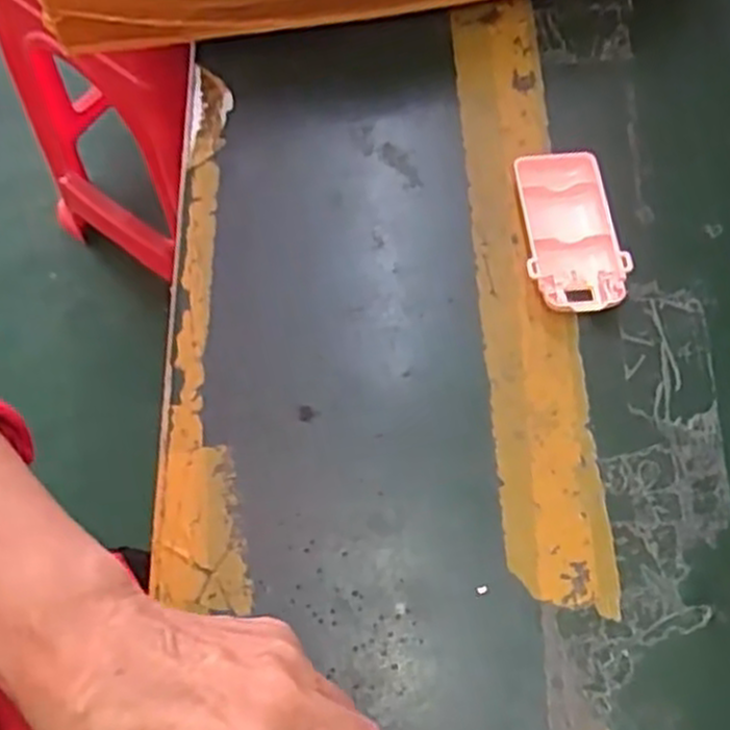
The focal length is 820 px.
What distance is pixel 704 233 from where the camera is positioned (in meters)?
0.442

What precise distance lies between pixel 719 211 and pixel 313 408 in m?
0.247

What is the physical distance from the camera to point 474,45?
0.505 metres

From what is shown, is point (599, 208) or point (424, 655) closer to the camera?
point (424, 655)

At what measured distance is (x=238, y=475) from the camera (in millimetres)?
388

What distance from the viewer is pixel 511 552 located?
14.44 inches

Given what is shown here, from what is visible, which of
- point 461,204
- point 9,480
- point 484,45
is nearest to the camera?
point 9,480

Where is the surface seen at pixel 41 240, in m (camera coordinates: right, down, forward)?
(-0.453, -0.168, 1.249)

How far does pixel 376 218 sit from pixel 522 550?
191 millimetres

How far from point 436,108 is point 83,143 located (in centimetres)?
90.8

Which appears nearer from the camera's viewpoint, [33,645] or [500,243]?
[33,645]

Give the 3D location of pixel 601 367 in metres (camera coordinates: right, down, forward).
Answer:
(0.120, 0.002, 0.409)

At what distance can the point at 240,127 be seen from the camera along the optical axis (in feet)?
1.583

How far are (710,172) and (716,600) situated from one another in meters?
0.242

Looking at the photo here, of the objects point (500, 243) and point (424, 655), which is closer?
point (424, 655)

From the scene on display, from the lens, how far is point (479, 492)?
0.383 meters

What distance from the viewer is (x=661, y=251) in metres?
0.436

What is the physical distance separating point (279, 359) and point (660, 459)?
19.2cm

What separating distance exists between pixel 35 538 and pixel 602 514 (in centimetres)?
24.0

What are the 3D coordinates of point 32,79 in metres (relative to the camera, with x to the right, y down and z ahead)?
(-0.461, -0.392, 1.269)

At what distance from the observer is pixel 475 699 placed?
0.338m

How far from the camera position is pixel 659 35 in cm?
50.1

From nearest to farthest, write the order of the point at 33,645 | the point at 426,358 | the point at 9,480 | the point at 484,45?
the point at 33,645
the point at 9,480
the point at 426,358
the point at 484,45
